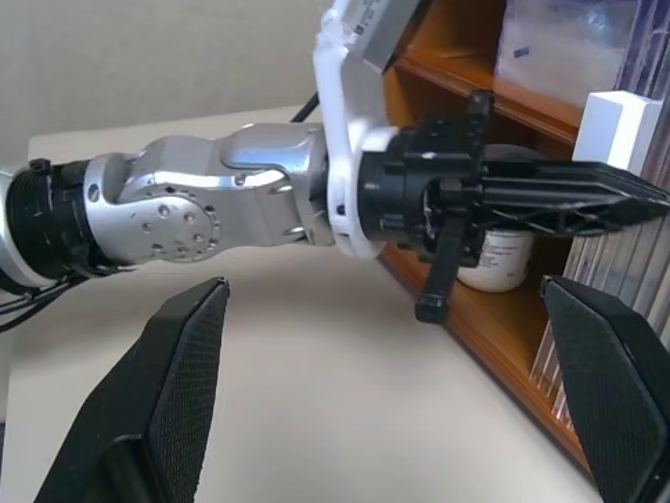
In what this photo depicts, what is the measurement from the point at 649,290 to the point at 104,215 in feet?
0.807

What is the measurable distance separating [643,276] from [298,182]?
15.3 centimetres

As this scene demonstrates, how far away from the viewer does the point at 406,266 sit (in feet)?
1.360

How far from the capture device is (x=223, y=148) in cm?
25.4

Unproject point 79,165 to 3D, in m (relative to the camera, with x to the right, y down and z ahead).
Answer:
(-0.125, -0.042, 0.268)

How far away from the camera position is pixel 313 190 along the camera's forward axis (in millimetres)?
240

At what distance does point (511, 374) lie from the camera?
317 mm

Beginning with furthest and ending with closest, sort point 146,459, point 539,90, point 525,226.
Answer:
point 539,90, point 525,226, point 146,459

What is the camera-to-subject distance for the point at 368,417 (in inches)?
12.74

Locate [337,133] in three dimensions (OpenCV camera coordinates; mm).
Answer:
(1, -47, 220)

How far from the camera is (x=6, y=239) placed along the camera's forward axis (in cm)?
25.9

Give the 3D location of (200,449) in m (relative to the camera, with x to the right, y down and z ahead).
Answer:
(-0.022, 0.032, 0.089)

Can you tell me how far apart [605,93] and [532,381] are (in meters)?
0.165

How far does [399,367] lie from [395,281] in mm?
91

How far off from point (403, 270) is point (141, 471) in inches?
14.11

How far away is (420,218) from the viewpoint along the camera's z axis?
0.720 feet

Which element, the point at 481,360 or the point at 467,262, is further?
the point at 481,360

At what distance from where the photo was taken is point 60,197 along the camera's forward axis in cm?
26.0

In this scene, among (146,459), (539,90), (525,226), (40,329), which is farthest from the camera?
(40,329)

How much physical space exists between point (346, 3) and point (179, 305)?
13.8cm

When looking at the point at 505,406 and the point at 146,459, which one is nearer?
the point at 146,459

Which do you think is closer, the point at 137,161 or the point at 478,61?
the point at 137,161

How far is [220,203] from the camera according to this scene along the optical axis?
9.74 inches
